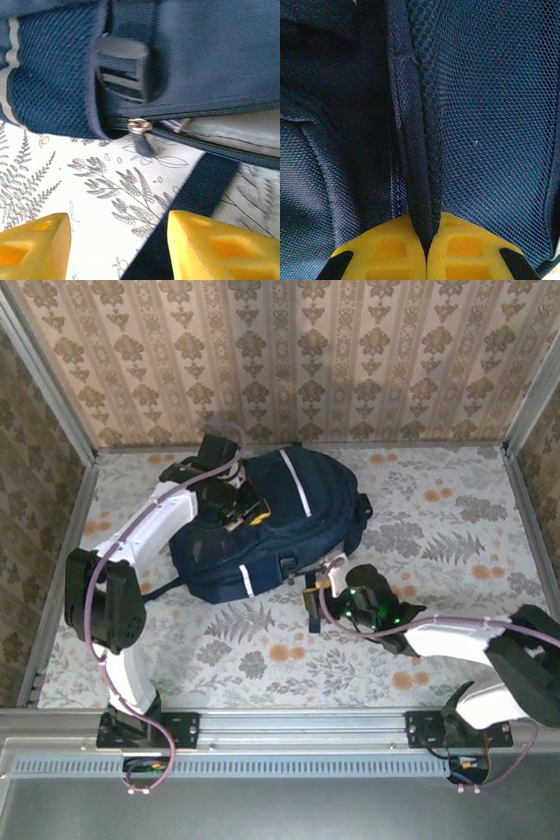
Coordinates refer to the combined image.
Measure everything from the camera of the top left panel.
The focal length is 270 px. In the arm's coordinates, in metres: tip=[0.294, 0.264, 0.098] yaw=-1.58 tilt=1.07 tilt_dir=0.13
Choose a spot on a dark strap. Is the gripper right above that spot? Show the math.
Dark strap: pixel (195, 206)
Spot straight below the gripper: (152, 256)
Gap right in the image ≈ 0.029 m
Gap up in the image ≈ 0.027 m
Image right, in the arm's axes = (cos(yaw), sin(yaw)) = (cos(-1.58), sin(-1.58)) = (-0.009, -1.000)
Image up, in the arm's axes = (-sin(yaw), cos(yaw)) = (1.000, -0.009)
Move = gap right × image right + gap up × image up = 0.029 × (-0.009, -1.000) + 0.027 × (1.000, -0.009) = (0.027, -0.029) m
Target = tip + move = (0.294, 0.264) + (0.027, -0.029) = (0.321, 0.235) m
Length of the move = √(0.027² + (-0.029)²) = 0.040 m
Lined up (within 0.02 m)? 0.040 ≥ 0.02, so no
